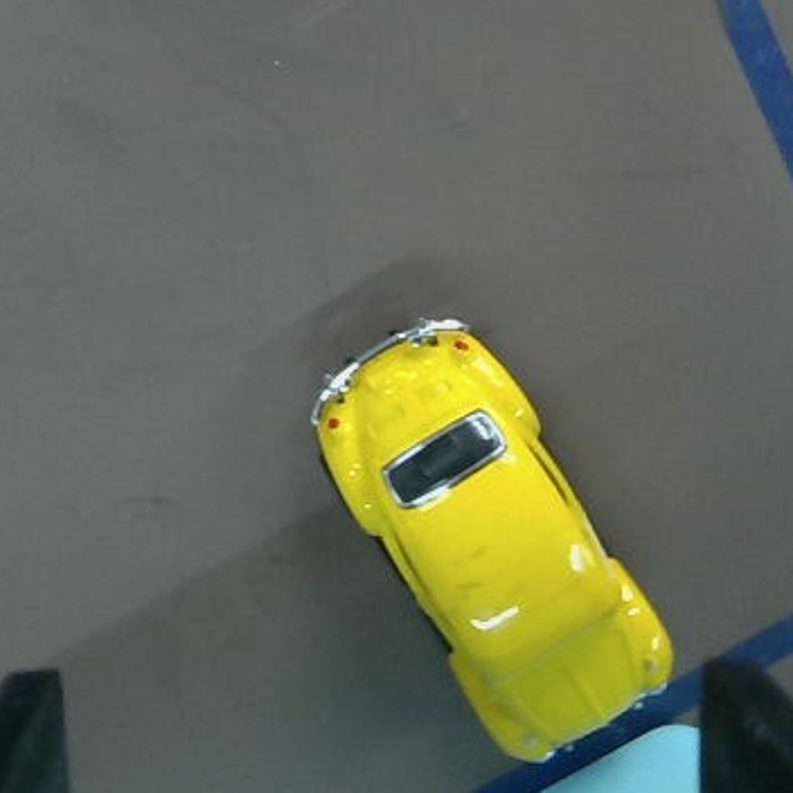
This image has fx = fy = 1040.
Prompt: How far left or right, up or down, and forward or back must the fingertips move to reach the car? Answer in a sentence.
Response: The car is 0.7 in to the right, 0.9 in up and 2.5 in forward.

